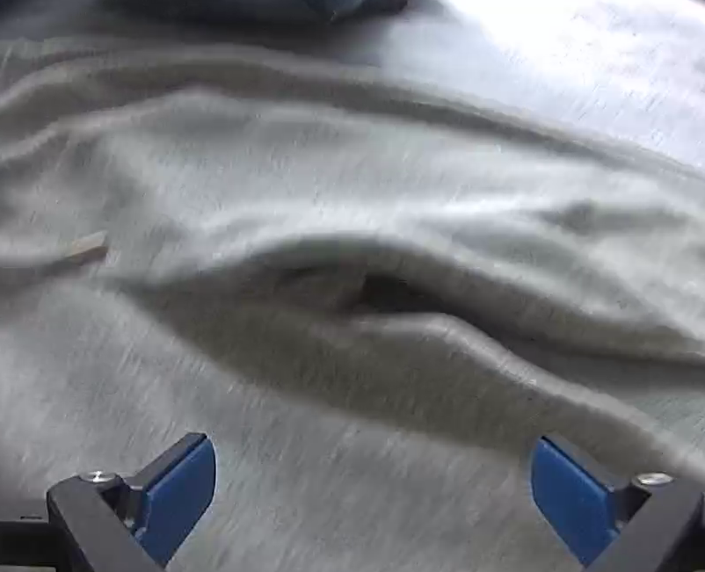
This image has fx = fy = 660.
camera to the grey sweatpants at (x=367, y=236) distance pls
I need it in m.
0.268 m

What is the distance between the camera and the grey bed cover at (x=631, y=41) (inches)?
25.5 in

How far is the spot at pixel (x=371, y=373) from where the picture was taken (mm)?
243 mm

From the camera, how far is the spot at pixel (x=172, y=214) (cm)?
29.8 cm

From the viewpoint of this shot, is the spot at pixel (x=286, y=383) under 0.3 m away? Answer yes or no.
yes

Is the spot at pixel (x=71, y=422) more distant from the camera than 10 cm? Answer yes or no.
yes

